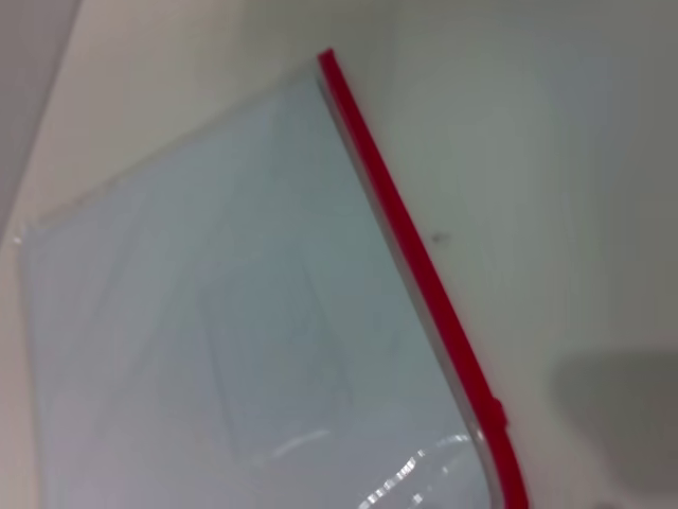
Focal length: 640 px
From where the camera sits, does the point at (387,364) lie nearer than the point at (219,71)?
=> Yes.
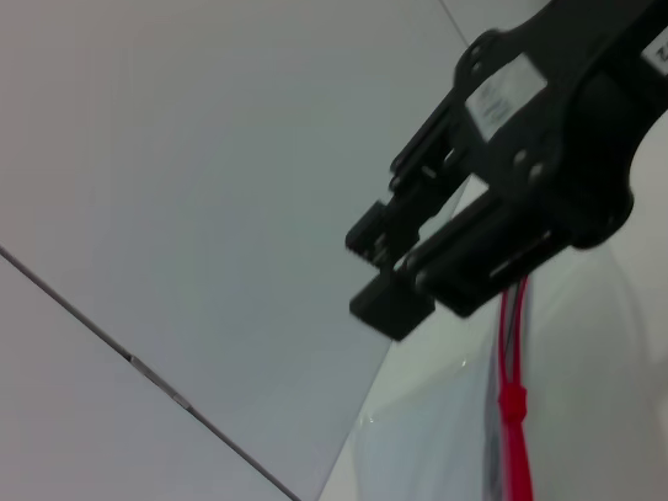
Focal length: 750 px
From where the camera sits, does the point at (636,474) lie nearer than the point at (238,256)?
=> Yes.
